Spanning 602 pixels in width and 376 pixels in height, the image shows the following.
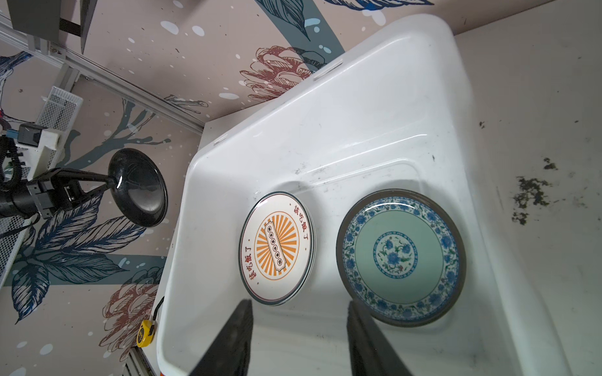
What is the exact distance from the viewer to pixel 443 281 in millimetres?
241

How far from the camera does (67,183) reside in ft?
1.308

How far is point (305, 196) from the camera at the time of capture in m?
0.403

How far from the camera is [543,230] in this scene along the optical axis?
211 millimetres

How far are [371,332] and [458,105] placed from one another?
0.492ft

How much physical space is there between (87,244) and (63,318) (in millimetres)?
185

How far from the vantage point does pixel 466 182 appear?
0.472 ft

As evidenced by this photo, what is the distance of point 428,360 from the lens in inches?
9.30

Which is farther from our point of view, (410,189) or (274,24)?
(274,24)

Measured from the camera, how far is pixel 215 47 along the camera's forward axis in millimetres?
462

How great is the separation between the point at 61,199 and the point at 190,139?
475 mm

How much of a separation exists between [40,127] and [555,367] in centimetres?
65.5

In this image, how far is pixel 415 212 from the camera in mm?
277

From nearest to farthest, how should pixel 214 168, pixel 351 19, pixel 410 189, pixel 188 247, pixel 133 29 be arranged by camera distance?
pixel 410 189 < pixel 351 19 < pixel 188 247 < pixel 214 168 < pixel 133 29

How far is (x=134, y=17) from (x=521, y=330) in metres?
0.668

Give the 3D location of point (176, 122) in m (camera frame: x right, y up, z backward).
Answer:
(-0.449, 0.222, -0.782)

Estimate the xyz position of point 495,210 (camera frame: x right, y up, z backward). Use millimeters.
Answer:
(114, -12, -129)

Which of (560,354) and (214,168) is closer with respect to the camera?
(560,354)

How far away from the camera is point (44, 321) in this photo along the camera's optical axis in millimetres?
568

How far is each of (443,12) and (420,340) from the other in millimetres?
396

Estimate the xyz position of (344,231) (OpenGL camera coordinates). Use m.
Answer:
(0.063, -0.059, -0.323)

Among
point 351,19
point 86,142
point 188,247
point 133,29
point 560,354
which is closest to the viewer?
point 560,354
